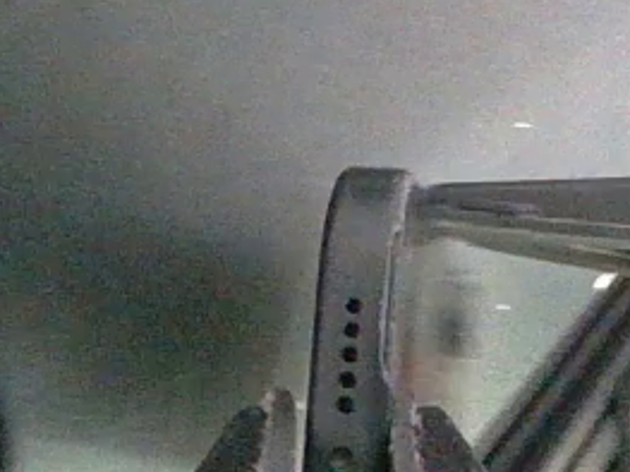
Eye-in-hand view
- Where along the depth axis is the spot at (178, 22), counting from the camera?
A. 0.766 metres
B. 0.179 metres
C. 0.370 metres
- B
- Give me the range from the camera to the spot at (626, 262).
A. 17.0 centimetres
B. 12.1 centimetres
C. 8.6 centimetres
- A
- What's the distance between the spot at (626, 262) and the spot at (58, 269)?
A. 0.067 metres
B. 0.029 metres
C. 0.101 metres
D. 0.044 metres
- C
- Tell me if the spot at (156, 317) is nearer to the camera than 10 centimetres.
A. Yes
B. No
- B
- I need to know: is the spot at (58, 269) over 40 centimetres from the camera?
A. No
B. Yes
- A
